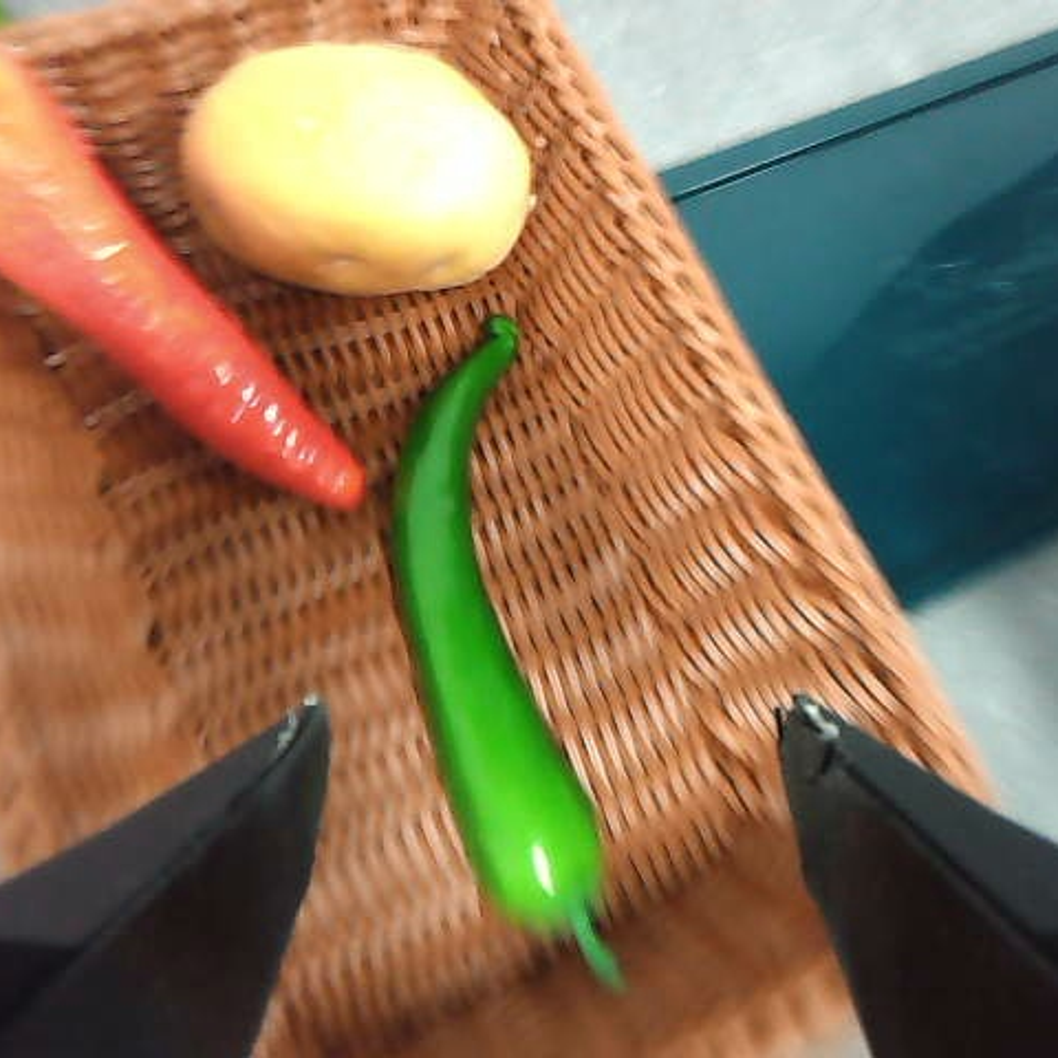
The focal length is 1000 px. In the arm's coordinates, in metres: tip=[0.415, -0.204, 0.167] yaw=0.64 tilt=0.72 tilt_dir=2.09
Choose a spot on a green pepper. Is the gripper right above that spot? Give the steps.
Green pepper: at (479, 686)
Spot straight below the gripper: (511, 804)
Gap right in the picture ≈ -0.007 m
Gap up in the picture ≈ 0.027 m
Picture right, in the arm's axes = (cos(yaw), sin(yaw)) = (cos(0.64), sin(0.64)) = (0.802, 0.597)
Picture up, in the arm's axes = (-sin(yaw), cos(yaw)) = (-0.597, 0.802)
Move = gap right * picture right + gap up * picture up = -0.007 * (0.802, 0.597) + 0.027 * (-0.597, 0.802) = (-0.022, 0.017) m
Target = tip + move = (0.415, -0.204) + (-0.022, 0.017) = (0.393, -0.187) m
Distance to move = sqrt((-0.022)^2 + 0.017^2) = 0.028 m
Lined up (within 0.02 m)? 0.028 >= 0.02, so no
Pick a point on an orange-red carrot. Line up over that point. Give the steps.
Orange-red carrot: at (104, 265)
Spot straight below the gripper: (511, 804)
Gap right in the picture ≈ -0.097 m
Gap up in the picture ≈ 0.119 m
Picture right, in the arm's axes = (cos(yaw), sin(yaw)) = (cos(0.64), sin(0.64)) = (0.802, 0.597)
Picture up, in the arm's axes = (-sin(yaw), cos(yaw)) = (-0.597, 0.802)
Move = gap right * picture right + gap up * picture up = -0.097 * (0.802, 0.597) + 0.119 * (-0.597, 0.802) = (-0.149, 0.038) m
Target = tip + move = (0.415, -0.204) + (-0.149, 0.038) = (0.266, -0.166) m
Distance to move = sqrt((-0.149)^2 + 0.038^2) = 0.154 m
Already lined up (within 0.02 m)? 0.154 >= 0.02, so no
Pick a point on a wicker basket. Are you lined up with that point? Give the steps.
Wicker basket: at (719, 508)
Spot straight below the gripper: (511, 804)
Gap right in the picture ≈ 0.053 m
Gap up in the picture ≈ 0.074 m
Picture right, in the arm's axes = (cos(yaw), sin(yaw)) = (cos(0.64), sin(0.64)) = (0.802, 0.597)
Picture up, in the arm's axes = (-sin(yaw), cos(yaw)) = (-0.597, 0.802)
Move = gap right * picture right + gap up * picture up = 0.053 * (0.802, 0.597) + 0.074 * (-0.597, 0.802) = (-0.002, 0.091) m
Target = tip + move = (0.415, -0.204) + (-0.002, 0.091) = (0.413, -0.113) m
Distance to move = sqrt((-0.002)^2 + 0.091^2) = 0.091 m
Lined up (within 0.02 m)? 0.091 >= 0.02, so no
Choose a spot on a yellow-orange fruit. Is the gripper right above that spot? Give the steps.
Yellow-orange fruit: at (360, 166)
Spot straight below the gripper: (511, 804)
Gap right in the picture ≈ -0.041 m
Gap up in the picture ≈ 0.149 m
Picture right, in the arm's axes = (cos(yaw), sin(yaw)) = (cos(0.64), sin(0.64)) = (0.802, 0.597)
Picture up, in the arm's axes = (-sin(yaw), cos(yaw)) = (-0.597, 0.802)
Move = gap right * picture right + gap up * picture up = -0.041 * (0.802, 0.597) + 0.149 * (-0.597, 0.802) = (-0.122, 0.095) m
Target = tip + move = (0.415, -0.204) + (-0.122, 0.095) = (0.293, -0.109) m
Distance to move = sqrt((-0.122)^2 + 0.095^2) = 0.155 m
Lined up (within 0.02 m)? 0.155 >= 0.02, so no
